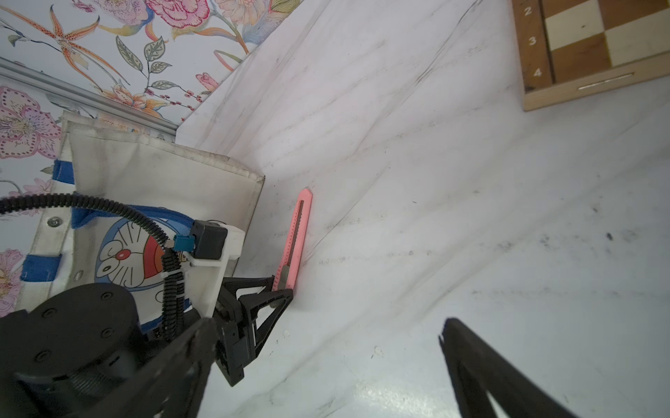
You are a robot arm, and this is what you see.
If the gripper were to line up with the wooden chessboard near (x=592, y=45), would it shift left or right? right
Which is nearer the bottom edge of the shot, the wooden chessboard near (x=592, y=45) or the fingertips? the fingertips
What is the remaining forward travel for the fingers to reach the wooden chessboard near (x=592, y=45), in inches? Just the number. 5
